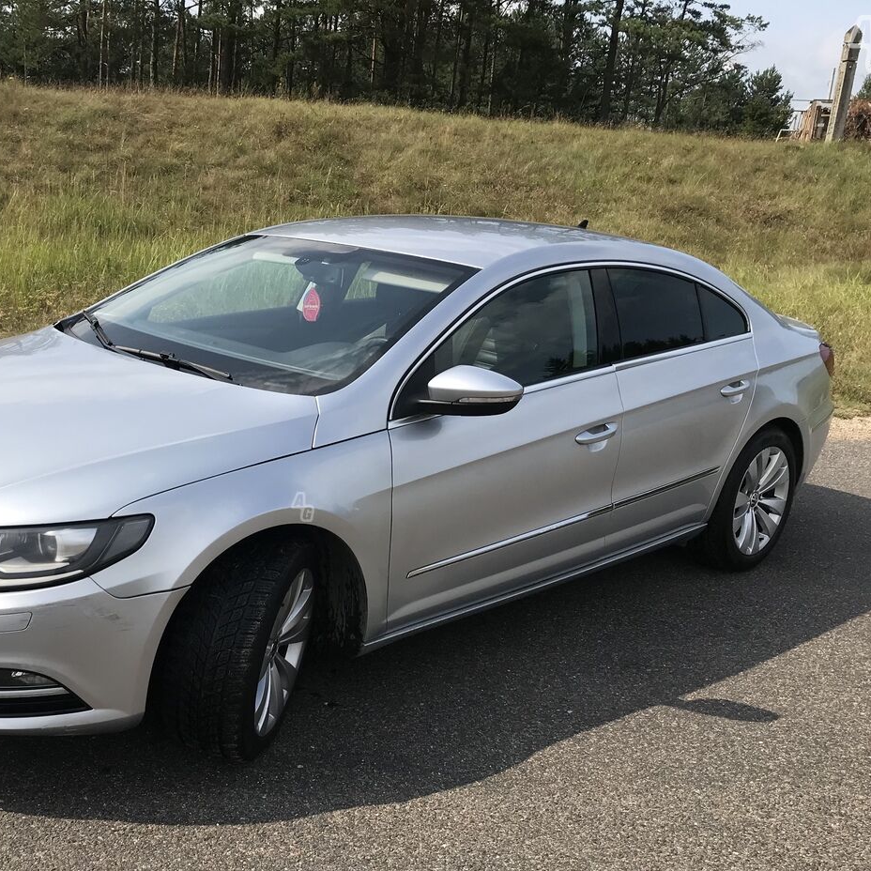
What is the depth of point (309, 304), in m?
4.13
